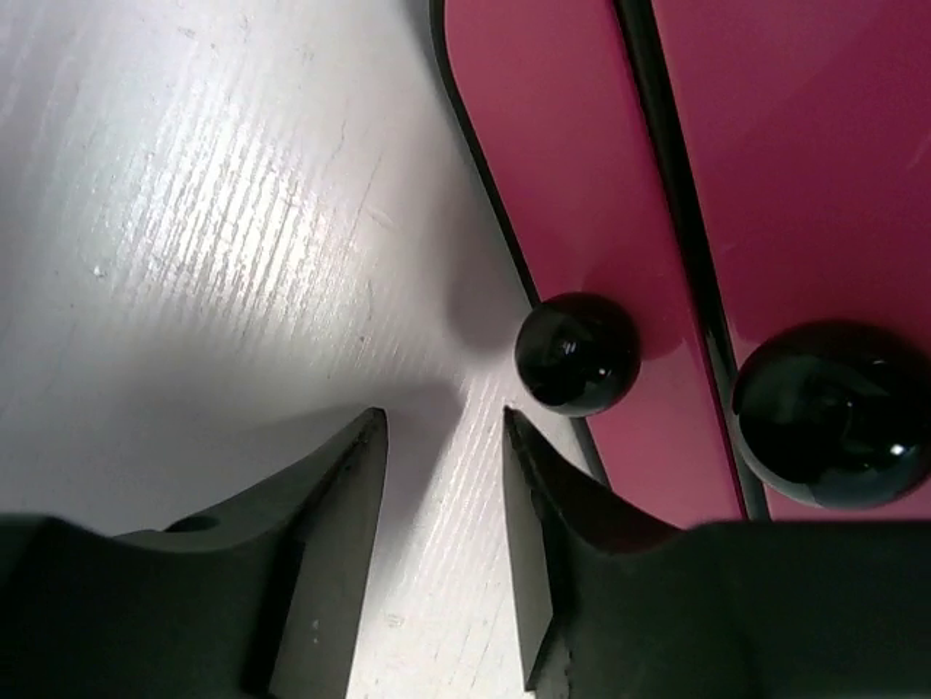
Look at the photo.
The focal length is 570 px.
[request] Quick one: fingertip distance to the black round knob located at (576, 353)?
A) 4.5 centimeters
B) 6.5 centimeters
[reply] A)
